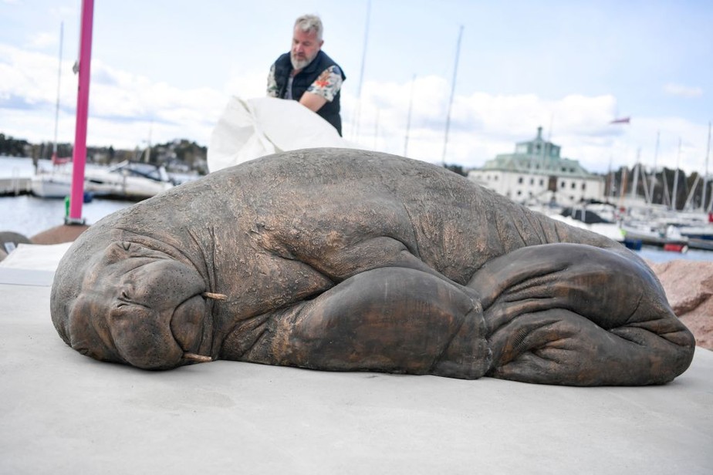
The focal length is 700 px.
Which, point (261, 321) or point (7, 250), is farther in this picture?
point (7, 250)

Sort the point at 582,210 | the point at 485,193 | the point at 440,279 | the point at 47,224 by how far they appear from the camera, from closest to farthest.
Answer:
the point at 440,279
the point at 485,193
the point at 47,224
the point at 582,210

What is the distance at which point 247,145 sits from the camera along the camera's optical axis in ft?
21.6

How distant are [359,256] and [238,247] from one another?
0.64 m

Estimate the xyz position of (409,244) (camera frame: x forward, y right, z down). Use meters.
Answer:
(3.77, 0.29, 0.04)

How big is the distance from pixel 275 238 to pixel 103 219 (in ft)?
3.20

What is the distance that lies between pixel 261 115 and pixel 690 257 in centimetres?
4058

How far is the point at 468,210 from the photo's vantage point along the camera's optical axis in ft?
13.3

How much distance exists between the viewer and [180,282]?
10.6ft

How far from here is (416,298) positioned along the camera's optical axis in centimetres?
341

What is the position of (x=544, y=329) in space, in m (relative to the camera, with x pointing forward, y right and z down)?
(3.62, 0.98, 0.48)

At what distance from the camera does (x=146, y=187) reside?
49.7 metres

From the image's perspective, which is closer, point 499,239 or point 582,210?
point 499,239

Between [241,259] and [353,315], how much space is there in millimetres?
691

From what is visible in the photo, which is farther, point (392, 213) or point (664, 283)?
point (664, 283)

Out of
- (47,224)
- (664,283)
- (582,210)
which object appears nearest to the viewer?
(664,283)

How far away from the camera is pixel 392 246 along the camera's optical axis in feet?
11.9

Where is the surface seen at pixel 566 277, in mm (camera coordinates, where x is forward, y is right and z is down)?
(3701, 1116, 215)

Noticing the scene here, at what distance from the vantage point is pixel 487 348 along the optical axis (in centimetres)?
358

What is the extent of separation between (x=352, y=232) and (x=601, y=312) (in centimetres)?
141

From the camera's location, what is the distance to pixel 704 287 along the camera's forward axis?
6.38 meters

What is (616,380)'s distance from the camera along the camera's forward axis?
369 centimetres

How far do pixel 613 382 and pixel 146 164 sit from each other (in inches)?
2166
